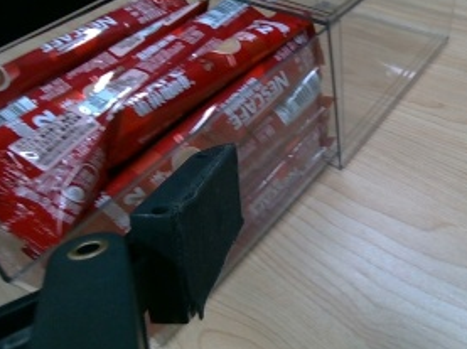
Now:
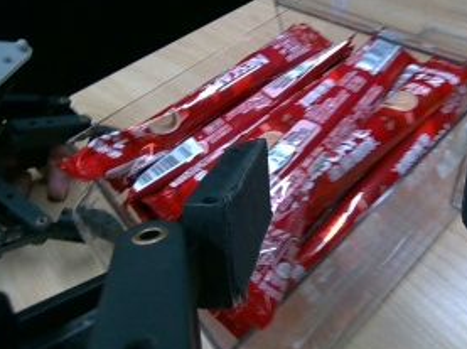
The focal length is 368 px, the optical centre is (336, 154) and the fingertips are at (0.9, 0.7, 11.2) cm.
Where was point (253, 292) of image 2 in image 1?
[40, 215]
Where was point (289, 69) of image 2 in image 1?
[140, 30]
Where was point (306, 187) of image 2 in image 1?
[107, 120]
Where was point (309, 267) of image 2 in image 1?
[115, 195]
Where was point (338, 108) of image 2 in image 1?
[170, 58]
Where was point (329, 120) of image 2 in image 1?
[159, 69]
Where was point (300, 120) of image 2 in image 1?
[130, 70]
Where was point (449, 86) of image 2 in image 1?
[278, 34]
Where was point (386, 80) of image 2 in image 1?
[228, 33]
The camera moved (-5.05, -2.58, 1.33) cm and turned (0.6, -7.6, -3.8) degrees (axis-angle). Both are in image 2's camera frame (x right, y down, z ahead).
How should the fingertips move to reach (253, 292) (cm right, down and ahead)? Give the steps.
Match in image 1: (40, 215)
Lens distortion: small
With the camera's turn undone = (40, 215) rotated by (-0.6, 7.6, 3.8) degrees = (110, 197)
Parallax in x = 110 - 253 = -143 px
Pixels from centre = 110 - 336 = -226 px
Depth = (focal length * move right - pixels from centre * move ahead) / parallax = (368 * (-5.05) - (-226) * 1.33) / (-143) = (-1858.4 - (-300.58)) / (-143) = -1557.82 / (-143) = 10.9 cm
Right of the camera = (x - centre x) * depth / focal length = (253 - 336) * 10.9 / 368 = -2.5 cm
Down from the camera = (y - centre y) * depth / focal length = (292 - 154) * 10.9 / 368 = 4.1 cm
Offset = (right, down, depth) - fingertips = (-2.5, 4.1, 10.9) - (0.9, 0.7, 11.2) = (-3.4, 3.4, -0.3) cm
Would closing now pinch that exact spot? no
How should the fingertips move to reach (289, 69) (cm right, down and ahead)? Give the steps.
Match in image 1: (140, 30)
Lens distortion: small
With the camera's turn undone = (140, 30) rotated by (-0.6, 7.6, 3.8) degrees = (207, 31)
Parallax in x = 207 - 289 = -82 px
Pixels from centre = 207 - 336 = -129 px
Depth = (focal length * move right - pixels from centre * move ahead) / parallax = (368 * (-5.05) - (-129) * 1.33) / (-82) = (-1858.4 - (-171.57)) / (-82) = -1686.83 / (-82) = 20.6 cm
Right of the camera = (x - centre x) * depth / focal length = (289 - 336) * 20.6 / 368 = -2.6 cm
Down from the camera = (y - centre y) * depth / focal length = (69 - 154) * 20.6 / 368 = -4.8 cm
Offset = (right, down, depth) - fingertips = (-2.6, -4.8, 20.6) - (0.9, 0.7, 11.2) = (-3.5, -5.5, 9.4) cm
Would closing now pinch that exact spot? no
